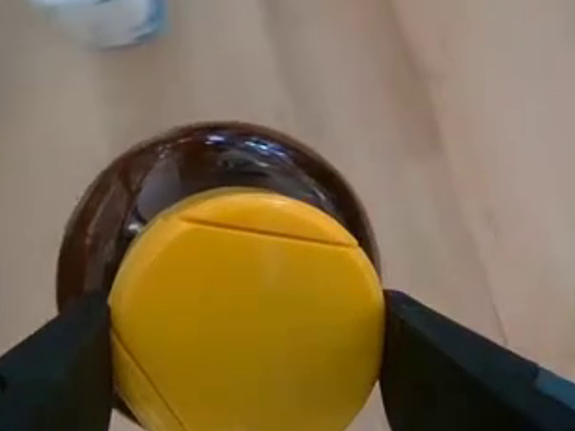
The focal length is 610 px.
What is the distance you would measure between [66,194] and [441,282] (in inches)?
9.62

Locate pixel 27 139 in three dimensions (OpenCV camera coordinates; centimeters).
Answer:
(-11.8, -3.5, 26.0)

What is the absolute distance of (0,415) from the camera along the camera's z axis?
5.9cm

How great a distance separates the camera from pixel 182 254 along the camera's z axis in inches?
3.68

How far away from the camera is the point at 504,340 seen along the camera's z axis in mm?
397

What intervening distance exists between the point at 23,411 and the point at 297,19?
37.6 centimetres

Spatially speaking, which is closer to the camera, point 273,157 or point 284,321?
point 284,321

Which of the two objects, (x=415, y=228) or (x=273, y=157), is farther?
(x=415, y=228)

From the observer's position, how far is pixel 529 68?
0.399 meters

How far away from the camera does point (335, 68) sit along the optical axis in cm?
40.2

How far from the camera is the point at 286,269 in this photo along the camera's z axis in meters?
0.097

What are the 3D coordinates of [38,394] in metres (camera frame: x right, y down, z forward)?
(-0.028, 0.020, 0.064)

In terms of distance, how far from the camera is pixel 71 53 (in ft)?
0.851

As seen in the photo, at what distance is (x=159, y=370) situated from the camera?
9.5cm

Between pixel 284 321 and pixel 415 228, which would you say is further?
pixel 415 228

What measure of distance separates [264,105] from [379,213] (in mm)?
167

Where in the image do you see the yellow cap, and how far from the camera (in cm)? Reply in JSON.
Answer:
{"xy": [144, 329], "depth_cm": 9.3}

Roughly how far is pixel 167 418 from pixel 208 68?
0.187 meters
